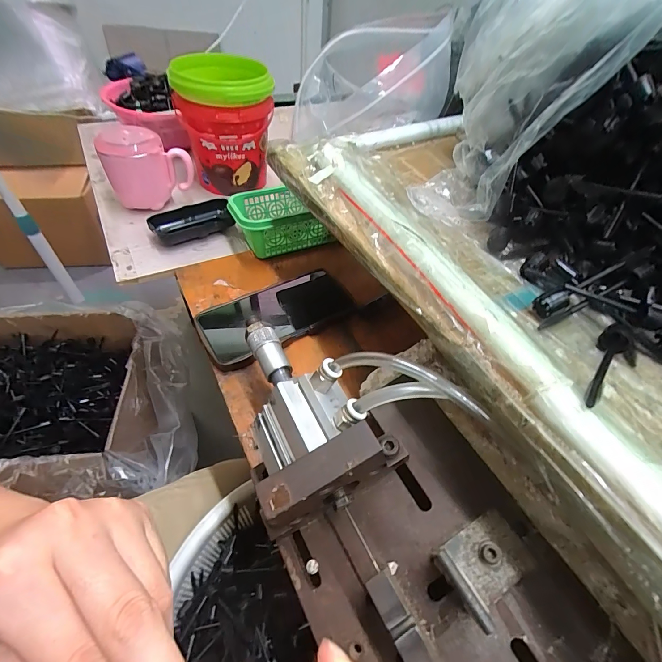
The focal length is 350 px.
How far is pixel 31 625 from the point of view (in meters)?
0.111

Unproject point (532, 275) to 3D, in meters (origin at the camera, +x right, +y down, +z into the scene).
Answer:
(0.141, -0.039, 0.243)

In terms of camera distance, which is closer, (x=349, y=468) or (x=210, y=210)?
(x=349, y=468)

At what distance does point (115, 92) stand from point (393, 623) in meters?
0.804

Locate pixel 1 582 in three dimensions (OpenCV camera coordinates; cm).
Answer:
(-10.9, 8.3, 11.5)

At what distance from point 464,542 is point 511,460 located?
70mm

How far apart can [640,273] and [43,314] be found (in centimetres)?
91.1

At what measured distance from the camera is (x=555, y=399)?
0.549 feet

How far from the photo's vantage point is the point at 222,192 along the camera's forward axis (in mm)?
550

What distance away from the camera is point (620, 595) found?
0.657ft

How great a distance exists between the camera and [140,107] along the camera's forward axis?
56.8 cm

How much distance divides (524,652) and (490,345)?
0.164 m

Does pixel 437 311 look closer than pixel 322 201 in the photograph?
Yes

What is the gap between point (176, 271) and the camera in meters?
0.426

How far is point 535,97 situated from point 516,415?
214 millimetres

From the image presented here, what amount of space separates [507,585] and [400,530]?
0.209 ft

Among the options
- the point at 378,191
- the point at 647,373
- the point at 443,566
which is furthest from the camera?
the point at 378,191

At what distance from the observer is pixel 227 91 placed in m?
0.438

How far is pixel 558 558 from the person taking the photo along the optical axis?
202mm

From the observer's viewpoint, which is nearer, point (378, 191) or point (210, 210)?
point (378, 191)

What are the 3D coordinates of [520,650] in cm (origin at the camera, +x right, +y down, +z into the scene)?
(10.1, 17.0, 18.5)

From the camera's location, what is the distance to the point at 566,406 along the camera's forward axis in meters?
0.165

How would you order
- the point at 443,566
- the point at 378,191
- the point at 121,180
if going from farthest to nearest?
the point at 121,180 > the point at 378,191 > the point at 443,566
